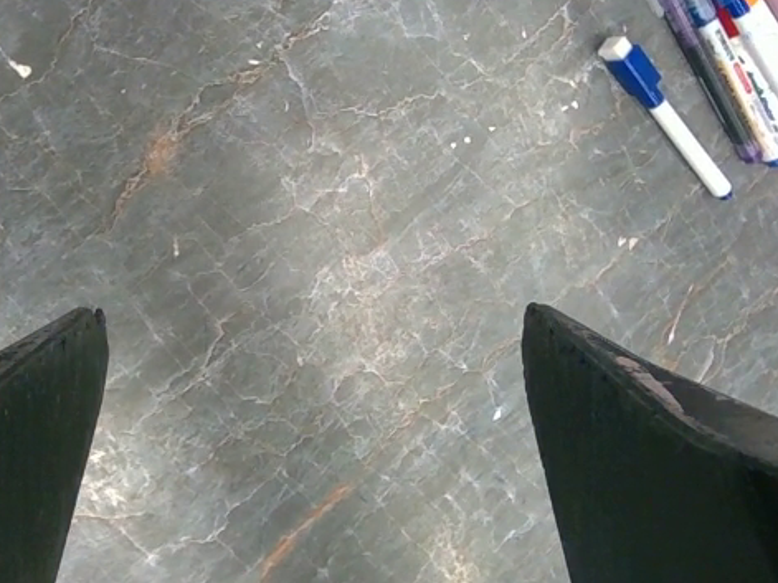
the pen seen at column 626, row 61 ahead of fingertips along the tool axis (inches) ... 7
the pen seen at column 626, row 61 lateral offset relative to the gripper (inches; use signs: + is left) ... -6
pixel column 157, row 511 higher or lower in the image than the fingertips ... lower
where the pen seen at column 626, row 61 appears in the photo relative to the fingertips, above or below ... above
